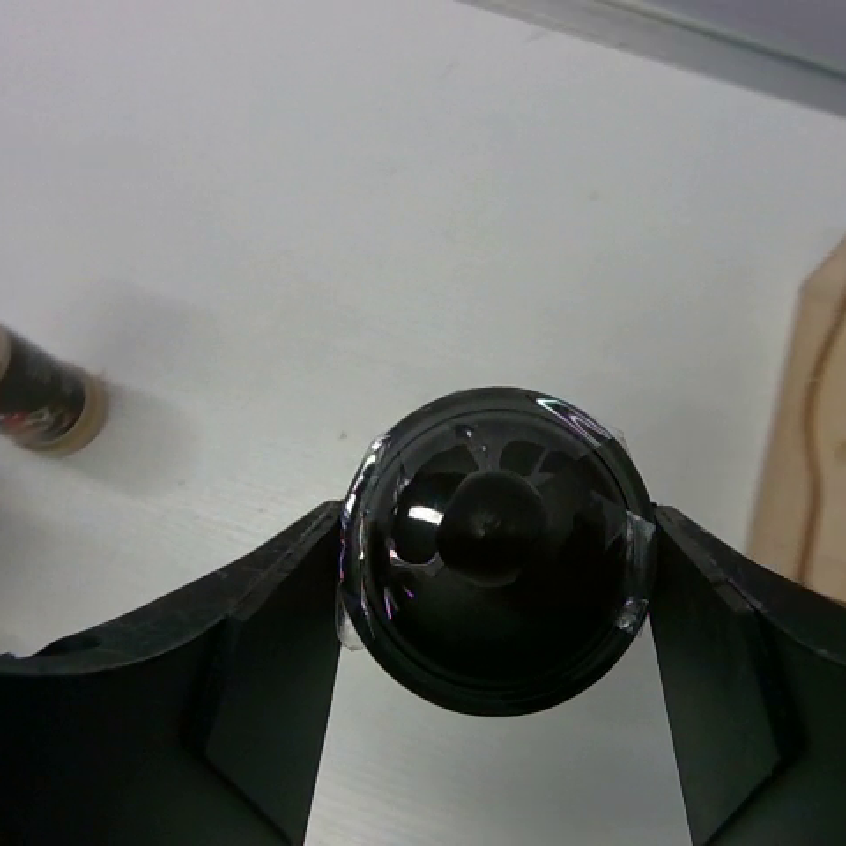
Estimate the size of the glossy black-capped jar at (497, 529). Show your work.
True span ≈ 6.1 cm
Endpoints: (497, 388), (497, 714)
Span in pixels = 714 - 388 = 326 px
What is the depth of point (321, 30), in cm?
35.5
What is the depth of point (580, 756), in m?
0.270
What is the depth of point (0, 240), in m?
0.314
